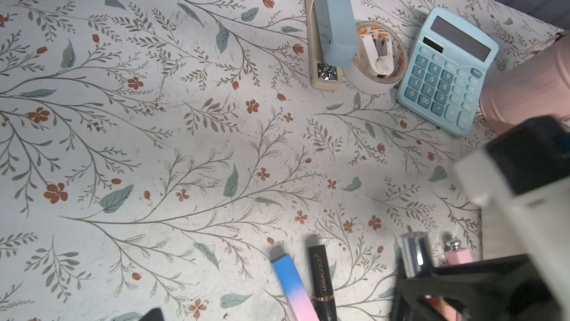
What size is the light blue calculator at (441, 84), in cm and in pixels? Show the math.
Real size: about 15.4 cm
Edges: (429, 121), (464, 19)
Size in pixels = sqrt((464 - 429)^2 + (121 - 19)^2) = 108 px
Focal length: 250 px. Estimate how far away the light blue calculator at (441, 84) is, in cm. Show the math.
Depth = focal length * real size / size in pixels = 250 * 15.4 / 108 = 35.6 cm
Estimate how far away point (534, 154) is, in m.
0.121
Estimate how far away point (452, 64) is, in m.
0.358
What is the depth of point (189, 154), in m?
0.263
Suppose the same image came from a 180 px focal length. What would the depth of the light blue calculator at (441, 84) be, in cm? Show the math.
Depth = focal length * real size / size in pixels = 180 * 15.4 / 108 = 25.7 cm
